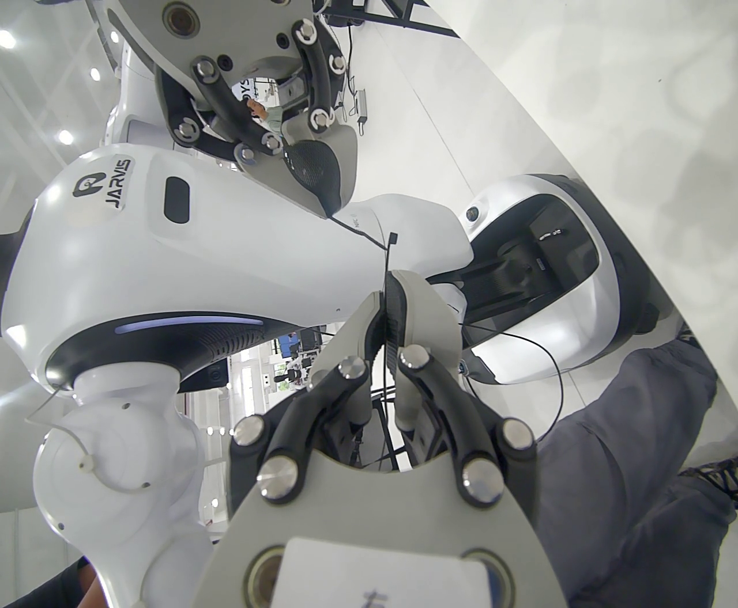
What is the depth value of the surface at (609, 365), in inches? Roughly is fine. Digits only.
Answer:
31
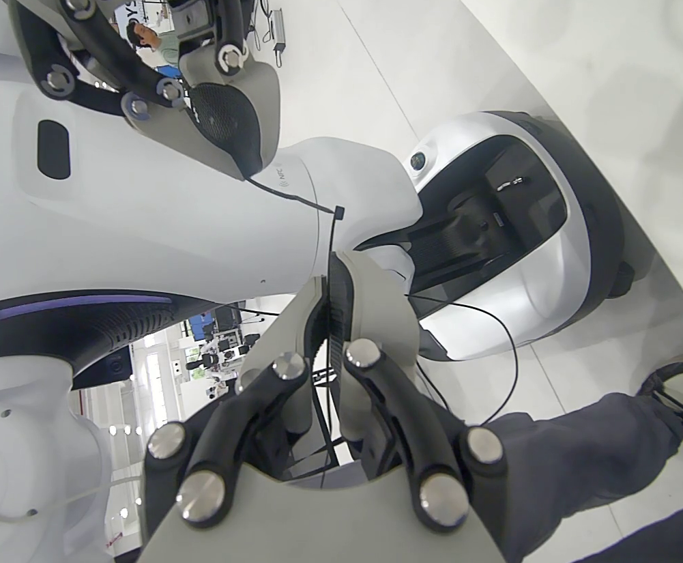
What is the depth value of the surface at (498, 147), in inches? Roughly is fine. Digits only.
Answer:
31
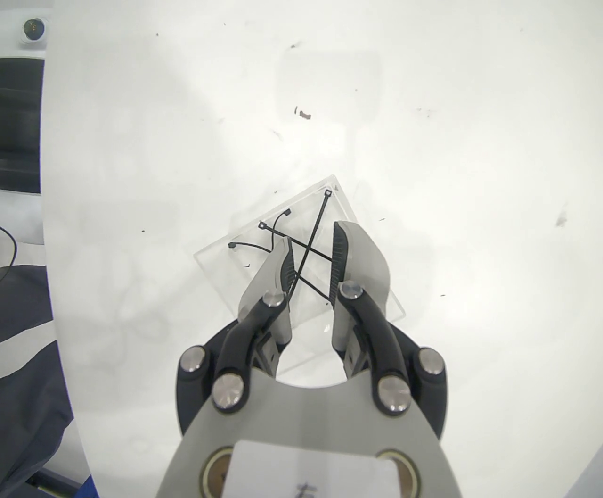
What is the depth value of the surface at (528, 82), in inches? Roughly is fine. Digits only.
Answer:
5
